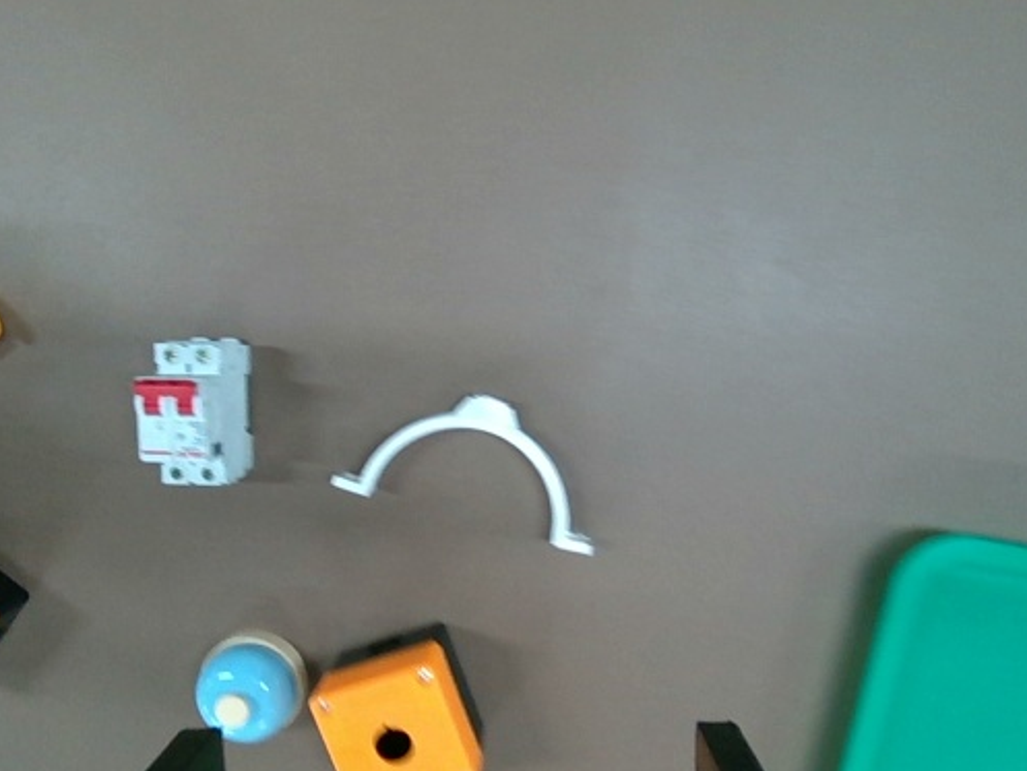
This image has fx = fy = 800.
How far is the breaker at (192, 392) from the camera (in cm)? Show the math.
Physical span ≈ 7.8 cm
Opposite edges: (191, 340), (194, 484)
Apparent span = √((194 − 191)² + (484 − 340)²) = 144 px
Distance = focal length × physical span ÷ apparent span = 800 × 7.8 ÷ 144 = 43.3 cm
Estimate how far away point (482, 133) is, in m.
0.440
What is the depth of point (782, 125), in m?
0.433
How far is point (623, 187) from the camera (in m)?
0.442
